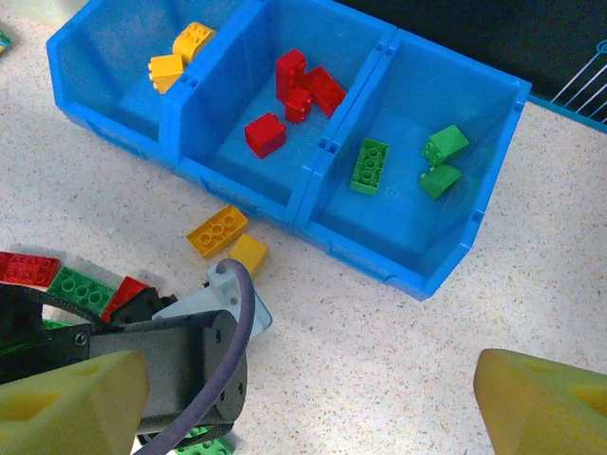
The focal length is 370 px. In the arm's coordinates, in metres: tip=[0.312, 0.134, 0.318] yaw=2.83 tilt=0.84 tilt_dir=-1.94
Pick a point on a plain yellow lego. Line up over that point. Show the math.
Plain yellow lego: pixel (248, 253)
Spot straight below the gripper: (292, 377)
Gap right in the picture ≈ -0.047 m
Gap up in the picture ≈ 0.122 m
Picture right, in the arm's axes = (cos(yaw), sin(yaw)) = (cos(2.83), sin(2.83)) = (-0.952, 0.307)
Picture up, in the arm's axes = (-sin(yaw), cos(yaw)) = (-0.307, -0.952)
Move = gap right × picture right + gap up × picture up = -0.047 × (-0.952, 0.307) + 0.122 × (-0.307, -0.952) = (0.007, -0.131) m
Goal = tip + move = (0.312, 0.134) + (0.007, -0.131) = (0.319, 0.003) m
Distance to move = √(0.007² + (-0.131)²) = 0.131 m
Lined up to begin with (within 0.02 m)? 0.131 ≥ 0.02, so no
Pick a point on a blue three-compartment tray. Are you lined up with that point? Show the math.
Blue three-compartment tray: pixel (376, 258)
Spot straight below the gripper: (292, 377)
Gap right in the picture ≈ 0.081 m
Gap up in the picture ≈ 0.109 m
Picture right, in the arm's axes = (cos(yaw), sin(yaw)) = (cos(2.83), sin(2.83)) = (-0.952, 0.307)
Picture up, in the arm's axes = (-sin(yaw), cos(yaw)) = (-0.307, -0.952)
Move = gap right × picture right + gap up × picture up = 0.081 × (-0.952, 0.307) + 0.109 × (-0.307, -0.952) = (-0.111, -0.079) m
Goal = tip + move = (0.312, 0.134) + (-0.111, -0.079) = (0.201, 0.055) m
Distance to move = √((-0.111)² + (-0.079)²) = 0.136 m
Lined up (within 0.02 m)? 0.136 ≥ 0.02, so no
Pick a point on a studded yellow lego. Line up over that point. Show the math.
Studded yellow lego: pixel (218, 230)
Spot straight below the gripper: (292, 377)
Gap right in the picture ≈ -0.083 m
Gap up in the picture ≈ 0.154 m
Picture right, in the arm's axes = (cos(yaw), sin(yaw)) = (cos(2.83), sin(2.83)) = (-0.952, 0.307)
Picture up, in the arm's axes = (-sin(yaw), cos(yaw)) = (-0.307, -0.952)
Move = gap right × picture right + gap up × picture up = -0.083 × (-0.952, 0.307) + 0.154 × (-0.307, -0.952) = (0.032, -0.172) m
Goal = tip + move = (0.312, 0.134) + (0.032, -0.172) = (0.344, -0.038) m
Distance to move = √(0.032² + (-0.172)²) = 0.175 m
Lined up to begin with (within 0.02 m)? 0.175 ≥ 0.02, so no
